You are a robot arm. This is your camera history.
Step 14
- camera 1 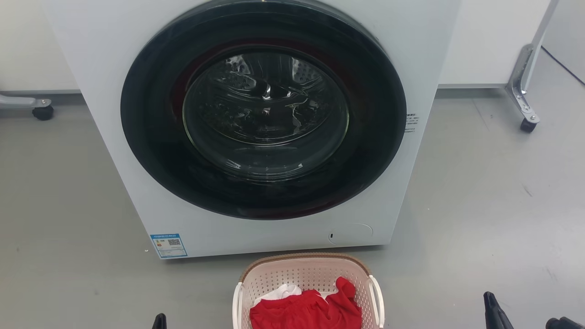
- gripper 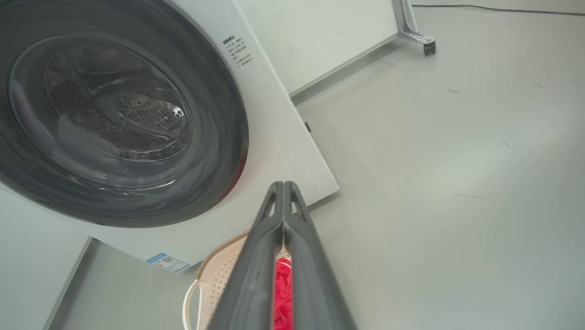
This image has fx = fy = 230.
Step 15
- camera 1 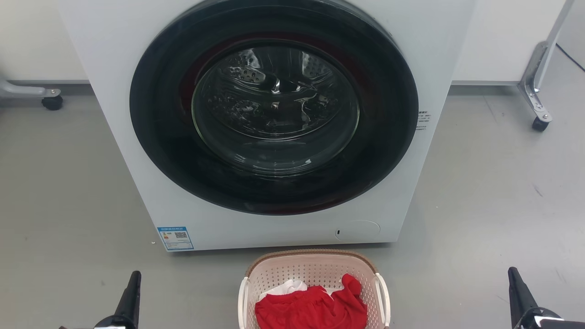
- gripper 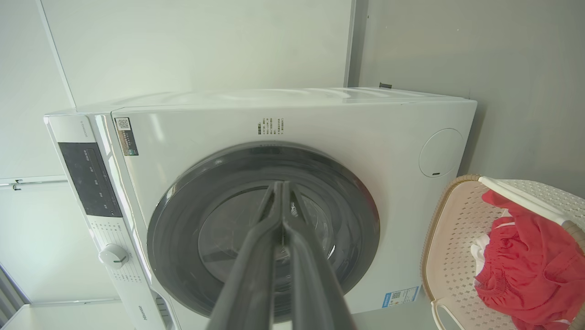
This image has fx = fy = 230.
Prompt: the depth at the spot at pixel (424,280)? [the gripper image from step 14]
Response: 42.4 centimeters.

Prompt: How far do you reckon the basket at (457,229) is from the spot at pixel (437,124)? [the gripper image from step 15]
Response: Around 21.4 centimeters, point to point.

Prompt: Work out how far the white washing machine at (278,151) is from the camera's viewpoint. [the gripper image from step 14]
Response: I'd estimate 50.9 centimeters.

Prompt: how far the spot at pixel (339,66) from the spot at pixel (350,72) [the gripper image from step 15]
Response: Close to 7.0 centimeters.

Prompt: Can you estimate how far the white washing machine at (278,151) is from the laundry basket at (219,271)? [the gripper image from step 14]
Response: Roughly 32.2 centimeters in a straight line.

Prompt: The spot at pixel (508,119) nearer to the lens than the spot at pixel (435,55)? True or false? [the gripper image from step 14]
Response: true

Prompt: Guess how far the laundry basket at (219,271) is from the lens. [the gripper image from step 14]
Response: Approximately 54.8 centimeters.

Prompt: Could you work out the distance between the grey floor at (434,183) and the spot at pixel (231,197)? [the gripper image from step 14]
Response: Around 49.6 centimeters.

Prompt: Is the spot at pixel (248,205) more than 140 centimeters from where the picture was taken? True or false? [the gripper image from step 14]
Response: false

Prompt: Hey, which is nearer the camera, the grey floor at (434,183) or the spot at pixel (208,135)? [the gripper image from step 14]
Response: The spot at pixel (208,135) sits closer.

